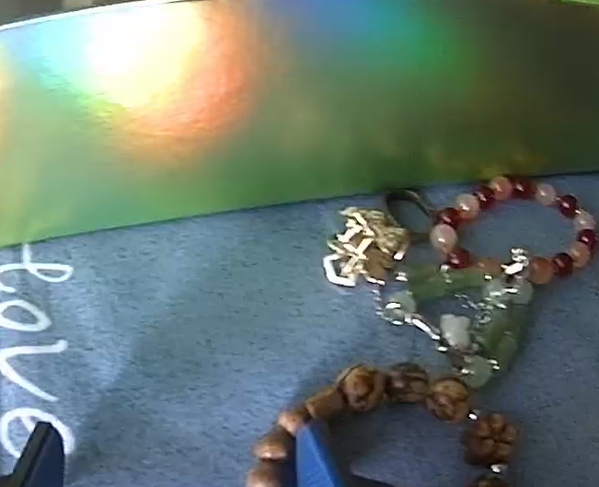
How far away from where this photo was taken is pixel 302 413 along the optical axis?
0.421ft

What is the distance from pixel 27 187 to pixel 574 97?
180 mm

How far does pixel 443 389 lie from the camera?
5.33 inches

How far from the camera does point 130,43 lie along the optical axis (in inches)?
4.83

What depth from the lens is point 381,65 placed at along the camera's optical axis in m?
0.149

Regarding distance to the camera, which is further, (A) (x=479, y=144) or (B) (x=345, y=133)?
(A) (x=479, y=144)

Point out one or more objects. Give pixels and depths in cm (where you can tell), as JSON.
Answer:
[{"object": "shiny green box", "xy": [268, 102], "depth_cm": 14.8}, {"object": "brown bead bracelet", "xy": [447, 399]}]

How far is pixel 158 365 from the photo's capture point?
13.9cm

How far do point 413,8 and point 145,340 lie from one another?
11.3 centimetres

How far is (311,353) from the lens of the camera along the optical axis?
0.482ft

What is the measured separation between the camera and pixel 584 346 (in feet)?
0.515

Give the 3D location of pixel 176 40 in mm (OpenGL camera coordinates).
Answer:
(-27, 48, -126)

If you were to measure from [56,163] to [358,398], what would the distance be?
9.9cm

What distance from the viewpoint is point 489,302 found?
6.17 inches

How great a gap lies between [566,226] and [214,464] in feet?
0.487

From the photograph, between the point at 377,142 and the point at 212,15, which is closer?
the point at 212,15

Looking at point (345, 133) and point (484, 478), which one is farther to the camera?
point (345, 133)

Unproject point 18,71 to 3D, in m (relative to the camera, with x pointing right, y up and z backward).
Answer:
(-0.064, 0.042, -0.117)
